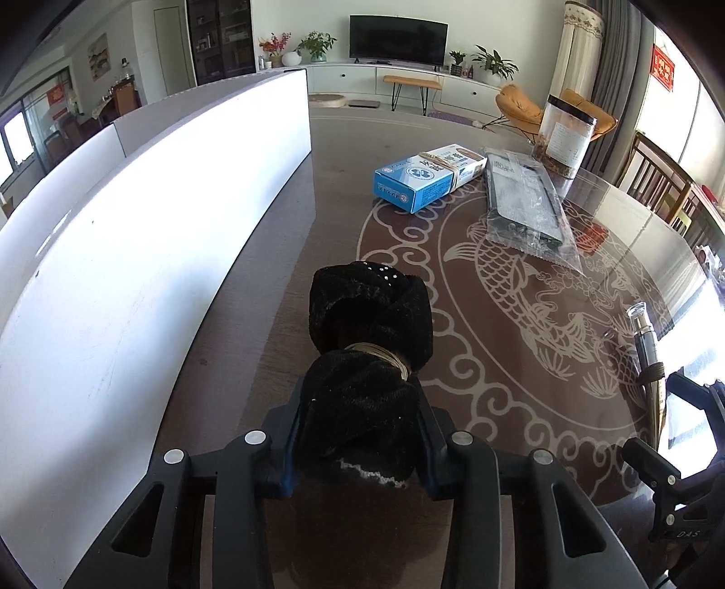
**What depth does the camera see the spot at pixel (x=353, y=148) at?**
0.284 meters.

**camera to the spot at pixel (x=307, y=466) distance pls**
0.079 meters.

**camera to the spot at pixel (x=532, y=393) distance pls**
0.130 meters.

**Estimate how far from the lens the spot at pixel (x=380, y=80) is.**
2.018 meters.

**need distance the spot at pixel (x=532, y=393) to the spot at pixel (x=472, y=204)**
0.172 meters.

